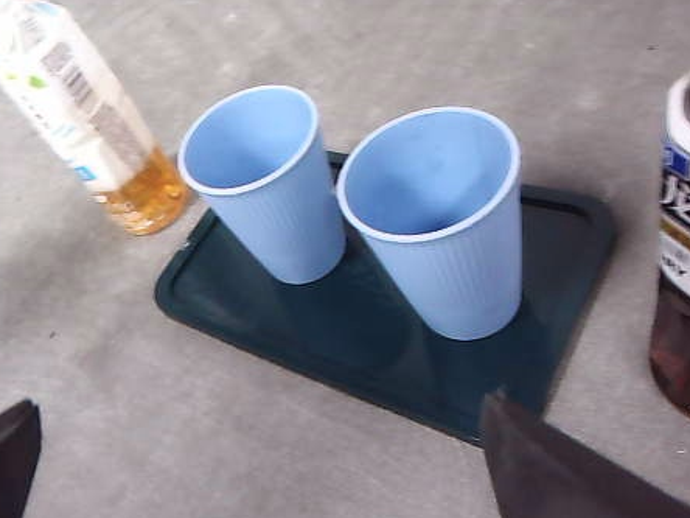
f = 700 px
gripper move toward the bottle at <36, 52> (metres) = left: 0.131, up: 0.032 and forward: 0.321
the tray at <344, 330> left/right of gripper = right
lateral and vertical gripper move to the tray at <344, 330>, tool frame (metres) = right: 0.049 and down: 0.122
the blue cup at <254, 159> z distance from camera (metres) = 0.430
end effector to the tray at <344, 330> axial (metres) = 0.266
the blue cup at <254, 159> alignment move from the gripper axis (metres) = left: 0.004 and down: 0.031
